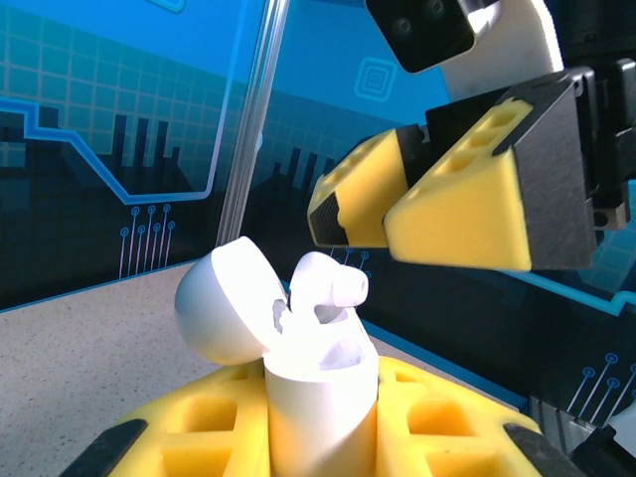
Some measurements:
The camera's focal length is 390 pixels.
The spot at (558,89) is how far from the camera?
11.4 cm.
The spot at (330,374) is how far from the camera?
6.4 cm.
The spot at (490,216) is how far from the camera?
10.5 cm.
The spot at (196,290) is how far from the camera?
6.7 cm.
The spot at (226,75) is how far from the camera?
79.1 cm.
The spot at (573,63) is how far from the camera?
18.5 cm.
